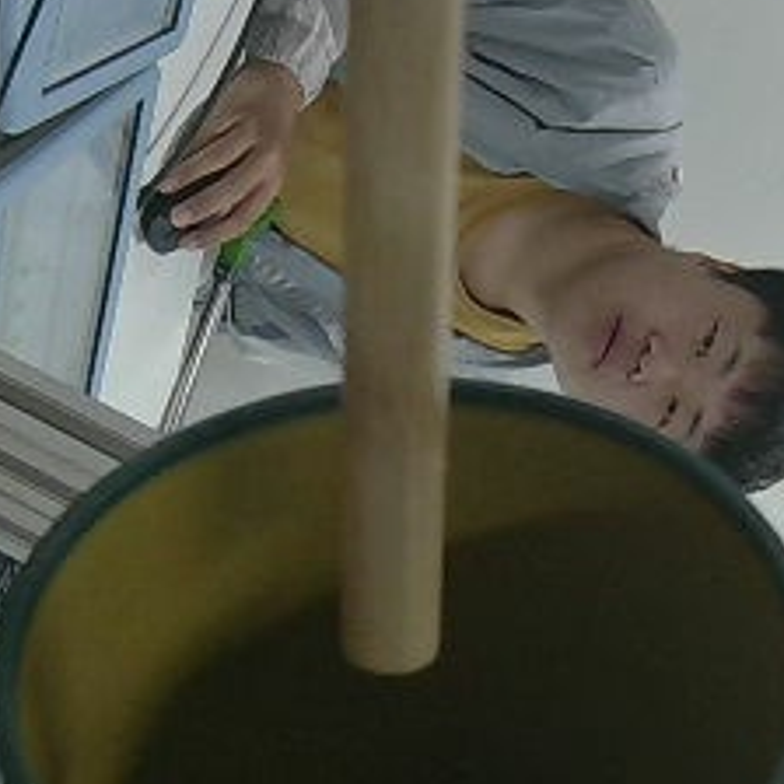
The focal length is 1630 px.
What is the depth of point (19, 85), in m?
0.838
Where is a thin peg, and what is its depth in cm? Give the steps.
Position in the image: (397, 204)
Edges: (346, 241), (458, 242)
Span in the image = √((458 - 346)² + (242 - 241)²) = 112 px
Real span ≈ 1.0 cm
Distance from the camera = focal length · real span / span in the image = 1630 · 1.0 / 112 = 14.6 cm
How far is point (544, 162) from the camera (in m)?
1.448
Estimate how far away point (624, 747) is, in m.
0.195
